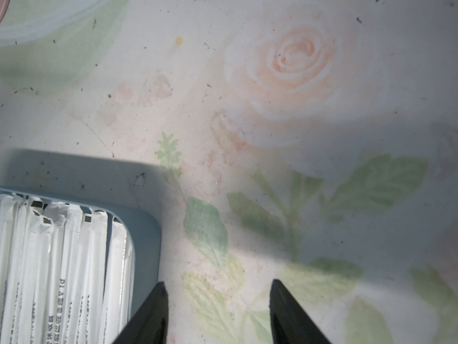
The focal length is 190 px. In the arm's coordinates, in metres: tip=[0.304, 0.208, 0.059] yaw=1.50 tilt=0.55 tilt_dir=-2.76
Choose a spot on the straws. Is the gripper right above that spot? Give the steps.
Straws: pixel (55, 253)
Where the gripper would land: (232, 253)
Offset right in the image ≈ -0.155 m
Offset up in the image ≈ -0.010 m
Image right, in the arm's axes = (cos(yaw), sin(yaw)) = (cos(1.50), sin(1.50)) = (0.071, 0.997)
Image up, in the arm's axes = (-sin(yaw), cos(yaw)) = (-0.997, 0.071)
Move = offset right × image right + offset up × image up = -0.155 × (0.071, 0.997) + (-0.010) × (-0.997, 0.071) = (-0.001, -0.155) m
Target = tip + move = (0.304, 0.208) + (-0.001, -0.155) = (0.303, 0.053) m
Distance to move = √((-0.001)² + (-0.155)²) = 0.155 m
Lined up (within 0.02 m)? 0.155 ≥ 0.02, so no
